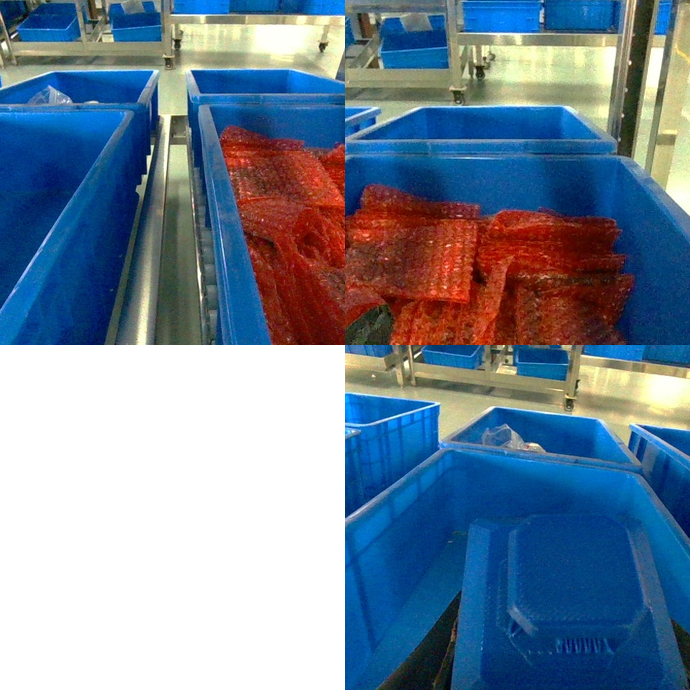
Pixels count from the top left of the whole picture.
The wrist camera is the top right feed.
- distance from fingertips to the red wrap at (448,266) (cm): 28.9
